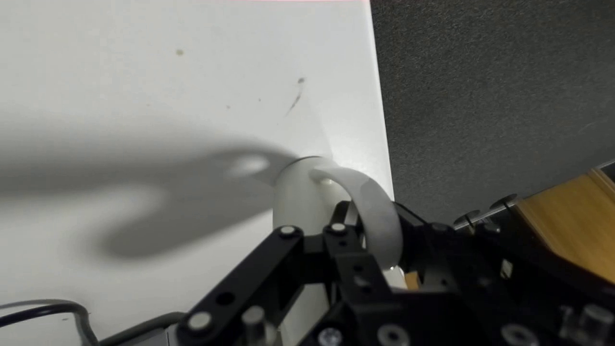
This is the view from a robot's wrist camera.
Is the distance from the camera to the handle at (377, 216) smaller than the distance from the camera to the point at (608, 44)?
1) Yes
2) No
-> 1) Yes
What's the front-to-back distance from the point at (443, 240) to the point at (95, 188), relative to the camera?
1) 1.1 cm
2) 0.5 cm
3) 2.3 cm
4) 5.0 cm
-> 4) 5.0 cm
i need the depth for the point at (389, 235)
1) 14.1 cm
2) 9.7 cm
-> 1) 14.1 cm
